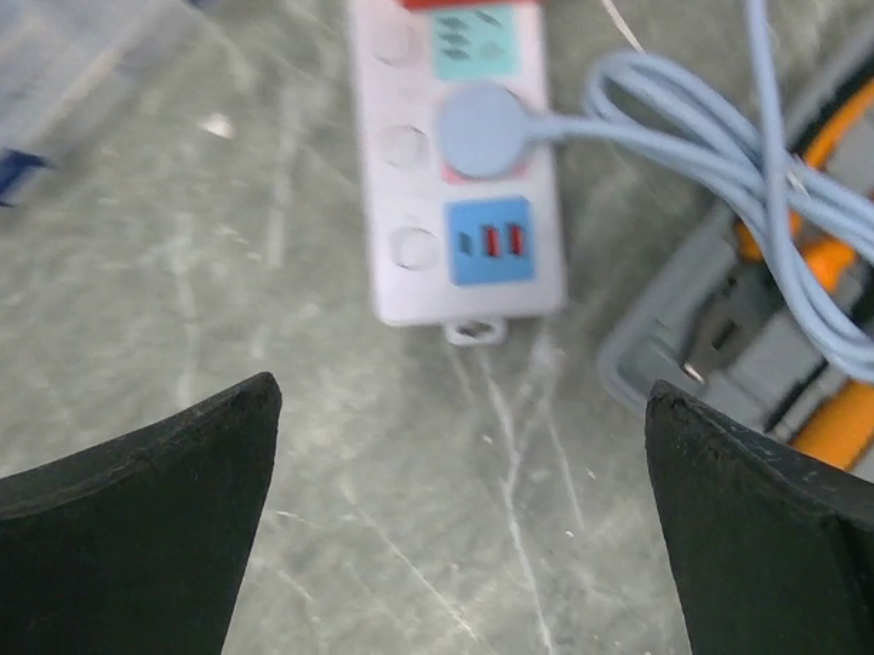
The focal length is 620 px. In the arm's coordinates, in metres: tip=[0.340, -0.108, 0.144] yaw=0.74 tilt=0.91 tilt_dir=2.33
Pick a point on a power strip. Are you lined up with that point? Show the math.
Power strip: pixel (464, 240)
Where the gripper would land if lowered straight down: (481, 360)
Error right in the image ≈ -0.006 m
Error up in the image ≈ 0.050 m
Image right, in the arm's axes = (cos(yaw), sin(yaw)) = (cos(0.74), sin(0.74)) = (0.738, 0.674)
Image up, in the arm's axes = (-sin(yaw), cos(yaw)) = (-0.674, 0.738)
Move = error right * image right + error up * image up = -0.006 * (0.738, 0.674) + 0.050 * (-0.674, 0.738) = (-0.038, 0.033) m
Goal = tip + move = (0.340, -0.108) + (-0.038, 0.033) = (0.302, -0.075) m
Length of the move = sqrt((-0.038)^2 + 0.033^2) = 0.050 m
Lined up (within 0.02 m)? 0.050 >= 0.02, so no
